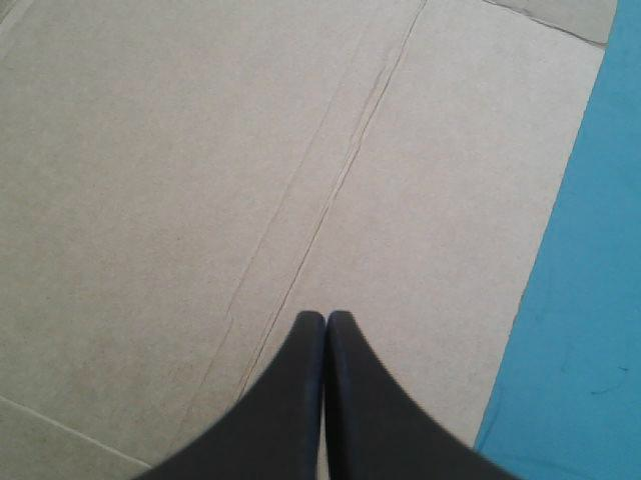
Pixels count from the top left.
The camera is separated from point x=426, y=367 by 8.6 inches.
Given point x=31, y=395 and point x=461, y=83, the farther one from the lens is point x=461, y=83.
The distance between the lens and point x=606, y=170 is 9.8 inches.
